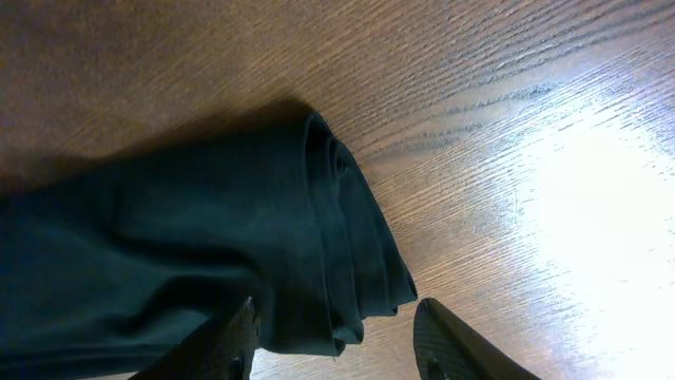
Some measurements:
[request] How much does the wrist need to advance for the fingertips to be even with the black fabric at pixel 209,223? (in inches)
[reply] About 3.3 inches
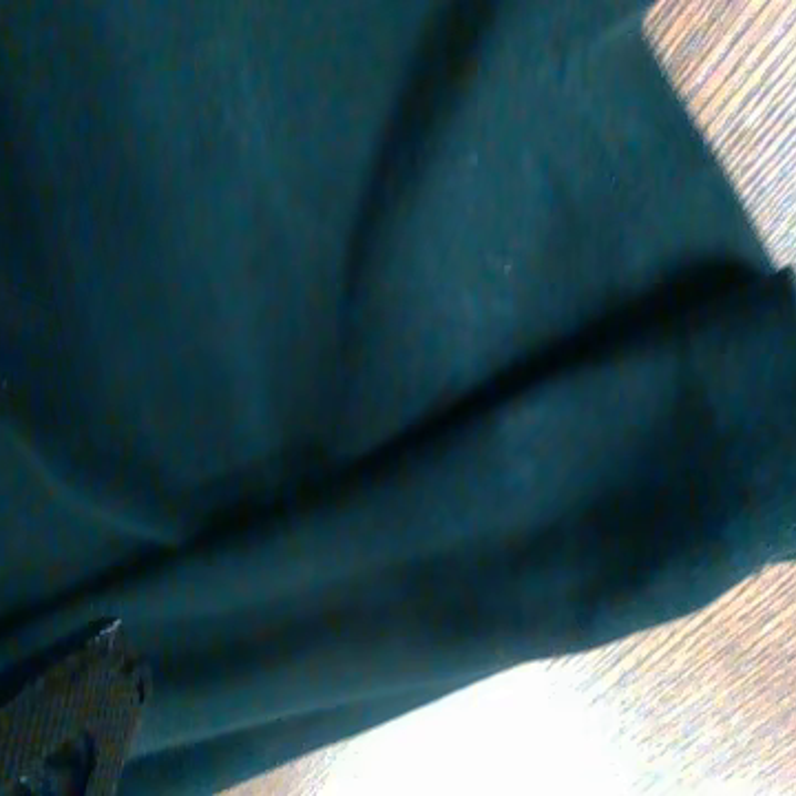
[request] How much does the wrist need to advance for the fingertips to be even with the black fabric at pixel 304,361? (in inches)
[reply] About 3.9 inches
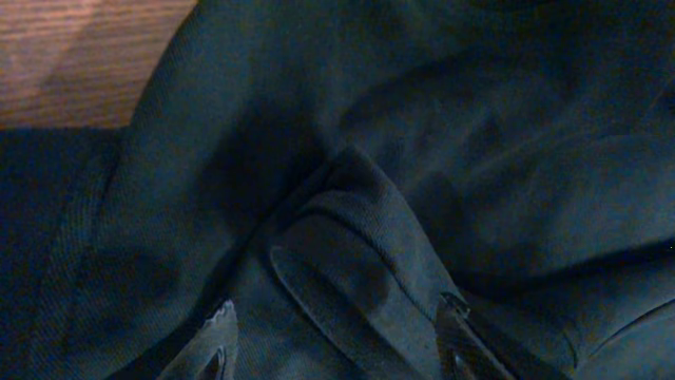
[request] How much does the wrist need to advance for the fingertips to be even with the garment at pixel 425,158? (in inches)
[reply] About 2.9 inches
